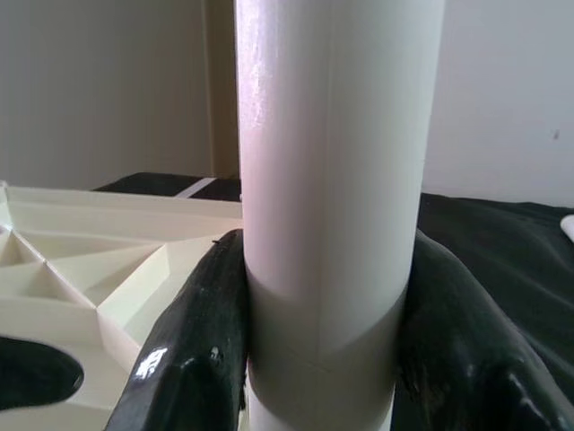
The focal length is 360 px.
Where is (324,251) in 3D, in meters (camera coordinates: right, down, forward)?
(0.006, 0.007, 0.060)

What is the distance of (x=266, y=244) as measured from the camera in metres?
0.065

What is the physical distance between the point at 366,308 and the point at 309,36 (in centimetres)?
4.6

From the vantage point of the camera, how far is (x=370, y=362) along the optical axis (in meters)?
0.069

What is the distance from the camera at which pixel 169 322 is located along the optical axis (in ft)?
0.203

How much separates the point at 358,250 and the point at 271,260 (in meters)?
0.015

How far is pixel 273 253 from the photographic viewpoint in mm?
64

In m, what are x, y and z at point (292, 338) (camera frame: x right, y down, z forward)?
(0.001, 0.024, 0.068)

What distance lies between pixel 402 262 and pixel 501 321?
18mm

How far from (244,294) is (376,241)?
0.028 meters

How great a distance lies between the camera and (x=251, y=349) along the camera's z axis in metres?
0.077

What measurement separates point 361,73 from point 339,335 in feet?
0.147

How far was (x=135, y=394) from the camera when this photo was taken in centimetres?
5.7

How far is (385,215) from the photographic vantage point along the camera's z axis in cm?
6.1

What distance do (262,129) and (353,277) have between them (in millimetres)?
29

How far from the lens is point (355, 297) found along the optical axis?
6.3 centimetres

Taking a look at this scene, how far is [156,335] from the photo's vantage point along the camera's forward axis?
0.062m

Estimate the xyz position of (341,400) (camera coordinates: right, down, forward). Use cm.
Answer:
(1.1, 3.7, 7.1)
